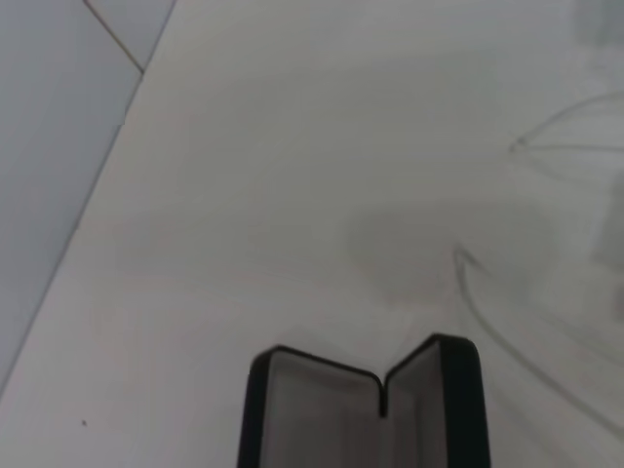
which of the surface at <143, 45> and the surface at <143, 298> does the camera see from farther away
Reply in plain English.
In this photo, of the surface at <143, 45> and the surface at <143, 298>, the more distant one is the surface at <143, 45>.
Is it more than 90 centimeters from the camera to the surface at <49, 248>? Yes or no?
no
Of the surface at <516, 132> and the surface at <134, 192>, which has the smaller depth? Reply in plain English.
Looking at the surface at <516, 132> and the surface at <134, 192>, what sits nearer the lens is the surface at <516, 132>.
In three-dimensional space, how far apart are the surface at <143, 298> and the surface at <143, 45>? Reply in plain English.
Between the surface at <143, 298> and the surface at <143, 45>, the distance is 22.2 centimeters.
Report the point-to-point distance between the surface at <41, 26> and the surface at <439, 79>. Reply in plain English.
Between the surface at <41, 26> and the surface at <439, 79>, the distance is 25.5 centimeters.
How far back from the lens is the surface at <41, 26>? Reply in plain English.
In camera coordinates, the surface at <41, 26> has a depth of 38.3 centimeters.
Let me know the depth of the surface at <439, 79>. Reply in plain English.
The distance from the camera to the surface at <439, 79> is 37.6 centimeters.
